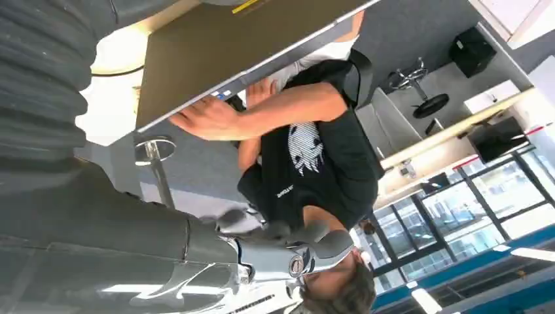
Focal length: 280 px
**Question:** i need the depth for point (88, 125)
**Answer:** Close to 61.6 centimetres.

